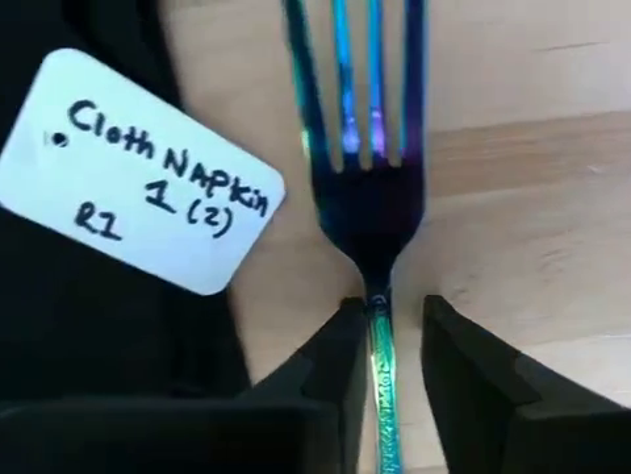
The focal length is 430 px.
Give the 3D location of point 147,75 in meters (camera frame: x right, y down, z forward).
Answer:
(-0.033, -0.032, 0.086)

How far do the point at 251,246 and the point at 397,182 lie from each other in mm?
38

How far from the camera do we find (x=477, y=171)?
3.53 inches

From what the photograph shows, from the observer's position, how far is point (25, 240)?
10.2cm

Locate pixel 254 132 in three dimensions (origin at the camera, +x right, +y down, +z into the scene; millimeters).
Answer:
(-13, -22, 91)

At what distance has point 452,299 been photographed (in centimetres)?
10.4

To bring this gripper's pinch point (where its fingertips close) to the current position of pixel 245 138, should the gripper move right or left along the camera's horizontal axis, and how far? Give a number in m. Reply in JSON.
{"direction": "left", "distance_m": 0.031}

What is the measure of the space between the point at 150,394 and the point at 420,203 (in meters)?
0.090

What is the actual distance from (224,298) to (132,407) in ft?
0.240

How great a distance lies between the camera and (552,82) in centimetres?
8.1

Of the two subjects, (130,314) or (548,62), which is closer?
(548,62)

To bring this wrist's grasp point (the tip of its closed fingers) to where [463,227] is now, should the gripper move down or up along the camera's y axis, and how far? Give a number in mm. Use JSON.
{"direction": "up", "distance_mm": 22}

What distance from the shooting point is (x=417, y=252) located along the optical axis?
0.325 ft

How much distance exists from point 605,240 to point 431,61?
0.057 meters

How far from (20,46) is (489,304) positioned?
115 mm

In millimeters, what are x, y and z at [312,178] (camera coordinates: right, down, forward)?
(-1, -12, 91)

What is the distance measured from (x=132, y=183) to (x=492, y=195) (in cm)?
7.7

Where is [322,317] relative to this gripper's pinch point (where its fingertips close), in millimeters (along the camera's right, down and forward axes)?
(-15, 1, 1)

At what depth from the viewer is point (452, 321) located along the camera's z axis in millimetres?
84

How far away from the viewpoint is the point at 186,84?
3.46 inches

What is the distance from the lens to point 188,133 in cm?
8.9

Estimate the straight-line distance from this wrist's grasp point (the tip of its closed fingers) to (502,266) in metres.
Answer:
0.032

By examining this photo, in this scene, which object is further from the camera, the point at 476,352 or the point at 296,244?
the point at 296,244

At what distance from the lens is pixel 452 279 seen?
0.101 m

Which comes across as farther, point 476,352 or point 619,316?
point 619,316
